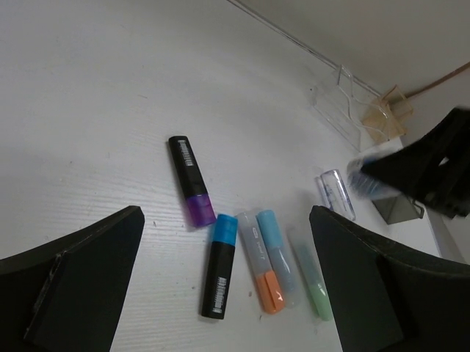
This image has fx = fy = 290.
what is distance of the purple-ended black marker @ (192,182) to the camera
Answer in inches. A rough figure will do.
It's about 12 inches away.

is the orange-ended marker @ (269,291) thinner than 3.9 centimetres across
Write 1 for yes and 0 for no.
1

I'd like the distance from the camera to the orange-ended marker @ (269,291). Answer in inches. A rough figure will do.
Maybe 12 inches.

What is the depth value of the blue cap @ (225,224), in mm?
Approximately 312 millimetres.

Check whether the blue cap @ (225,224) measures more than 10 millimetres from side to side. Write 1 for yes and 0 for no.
1

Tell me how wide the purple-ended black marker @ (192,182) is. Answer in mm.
It measures about 24 millimetres.

